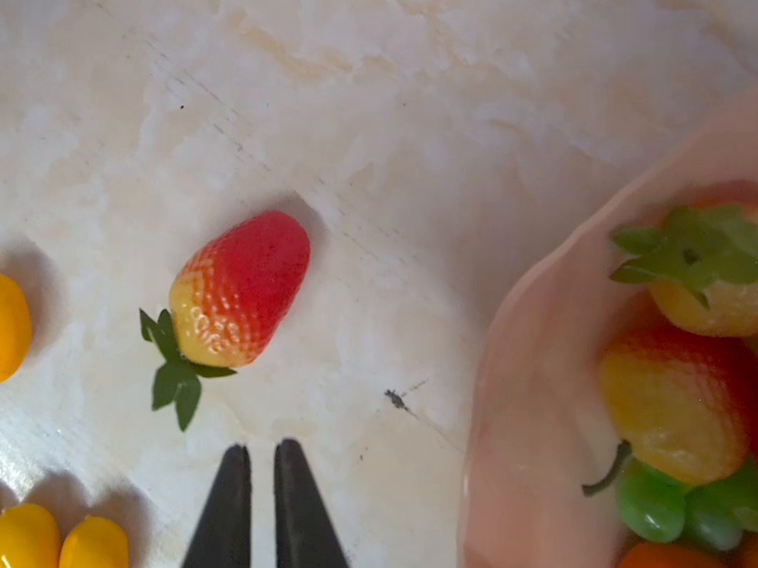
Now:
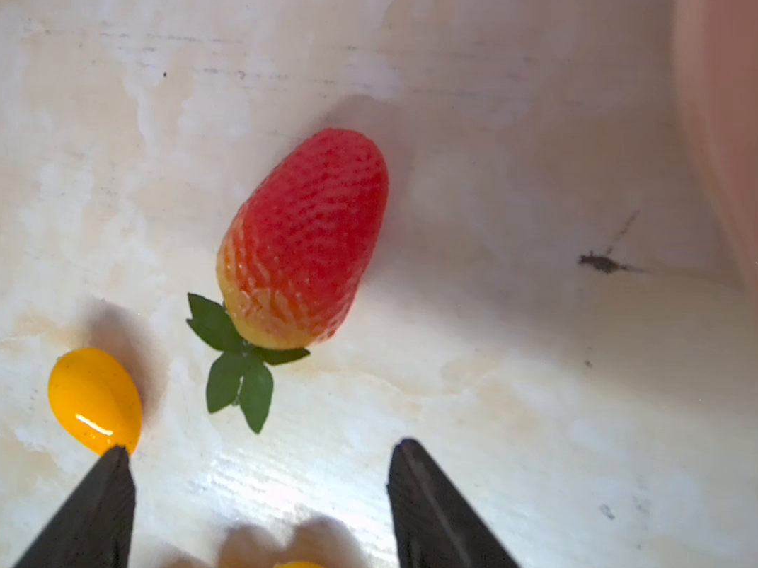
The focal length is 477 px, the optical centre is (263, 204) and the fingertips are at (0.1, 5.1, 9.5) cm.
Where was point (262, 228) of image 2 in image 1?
[231, 273]
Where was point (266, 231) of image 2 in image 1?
[233, 276]
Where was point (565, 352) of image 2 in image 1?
[352, 444]
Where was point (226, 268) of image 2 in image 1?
[192, 292]
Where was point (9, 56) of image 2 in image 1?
out of view
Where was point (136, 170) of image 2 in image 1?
[120, 160]
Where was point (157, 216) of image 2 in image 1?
[119, 205]
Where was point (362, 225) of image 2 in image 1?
[280, 303]
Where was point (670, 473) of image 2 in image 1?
[374, 543]
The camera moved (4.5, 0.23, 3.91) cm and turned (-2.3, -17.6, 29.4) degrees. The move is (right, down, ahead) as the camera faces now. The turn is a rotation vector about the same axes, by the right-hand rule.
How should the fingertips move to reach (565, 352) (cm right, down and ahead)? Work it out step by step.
Same point in image 1: (352, 444)
Lens distortion: small, but non-square pixels can throw off triangulation
Estimated depth ≈ 12.7 cm
Right of the camera ≈ 8.1 cm
Down from the camera ≈ 3.7 cm
Offset = (right, down, depth) - fingertips = (8.1, 3.7, 12.7) - (0.1, 5.1, 9.5) = (8.0, -1.4, 3.2) cm
Would the fingertips close on that exact spot? no
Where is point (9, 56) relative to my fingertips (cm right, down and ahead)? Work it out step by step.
Same point in image 1: out of view, so can't triangulate
Estimated depth ≈ 20.2 cm
Right of the camera ≈ -10.8 cm
Down from the camera ≈ -5.8 cm
Offset = (right, down, depth) - fingertips = (-10.8, -5.8, 20.2) - (0.1, 5.1, 9.5) = (-10.9, -10.9, 10.7) cm
Would the fingertips close on that exact spot? no
